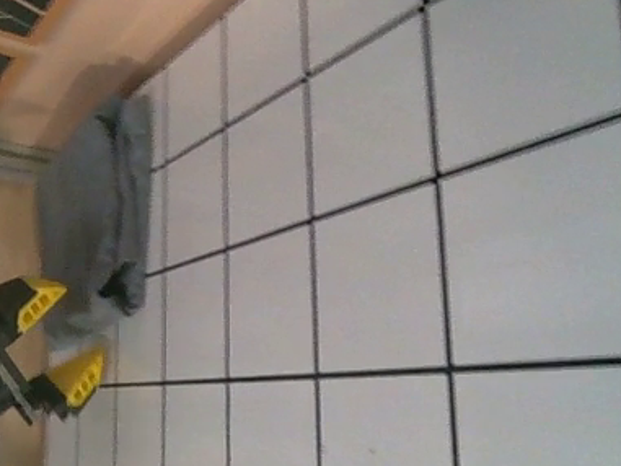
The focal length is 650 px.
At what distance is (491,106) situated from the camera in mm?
331

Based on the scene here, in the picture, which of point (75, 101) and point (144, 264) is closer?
point (144, 264)

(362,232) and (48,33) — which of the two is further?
(48,33)

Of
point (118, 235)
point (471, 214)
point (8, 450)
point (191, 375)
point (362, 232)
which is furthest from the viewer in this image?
point (8, 450)

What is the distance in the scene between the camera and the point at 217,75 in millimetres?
538

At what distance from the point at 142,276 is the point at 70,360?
11.8 cm

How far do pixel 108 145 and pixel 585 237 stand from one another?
1.507 ft

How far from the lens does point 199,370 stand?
50.0 cm

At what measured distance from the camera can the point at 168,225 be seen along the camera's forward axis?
1.876 ft

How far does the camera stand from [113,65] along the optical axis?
652mm

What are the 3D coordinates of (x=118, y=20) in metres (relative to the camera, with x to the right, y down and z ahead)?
(-0.174, -0.191, 0.579)

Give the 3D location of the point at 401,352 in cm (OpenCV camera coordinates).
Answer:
(4.8, 6.5, 34.9)

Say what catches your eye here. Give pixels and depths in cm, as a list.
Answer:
- shirt (87, 204): 64.5 cm
- table (502, 214): 31.7 cm

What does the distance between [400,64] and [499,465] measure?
222mm

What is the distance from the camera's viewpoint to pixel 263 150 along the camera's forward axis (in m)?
0.473

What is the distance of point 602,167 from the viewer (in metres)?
0.285

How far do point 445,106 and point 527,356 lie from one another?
136 mm

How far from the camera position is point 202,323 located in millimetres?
505
